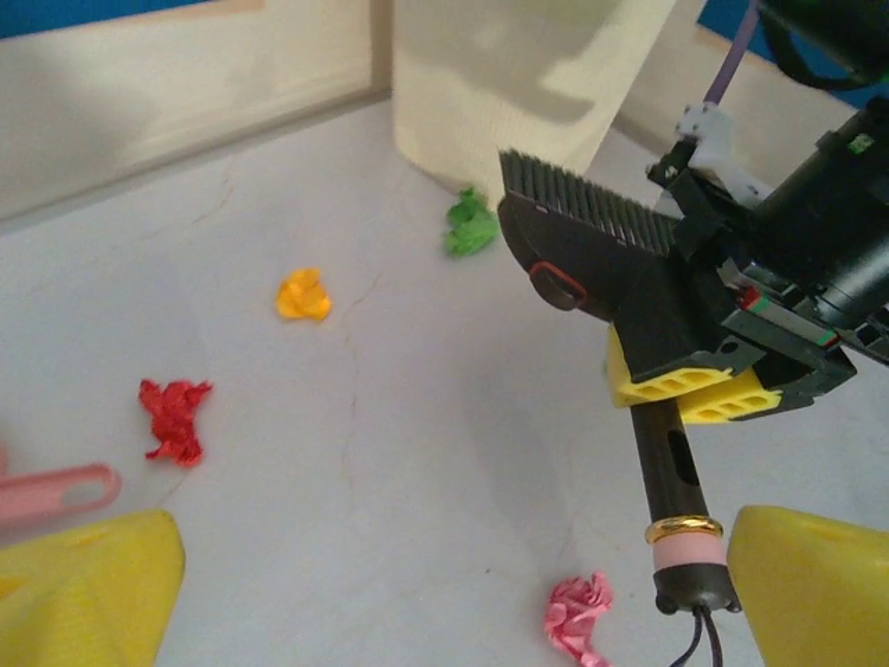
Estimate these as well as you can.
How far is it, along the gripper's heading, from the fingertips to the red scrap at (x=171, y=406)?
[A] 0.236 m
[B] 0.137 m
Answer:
A
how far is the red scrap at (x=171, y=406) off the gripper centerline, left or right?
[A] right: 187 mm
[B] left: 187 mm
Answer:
B
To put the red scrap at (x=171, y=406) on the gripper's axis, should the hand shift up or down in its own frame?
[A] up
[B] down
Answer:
B
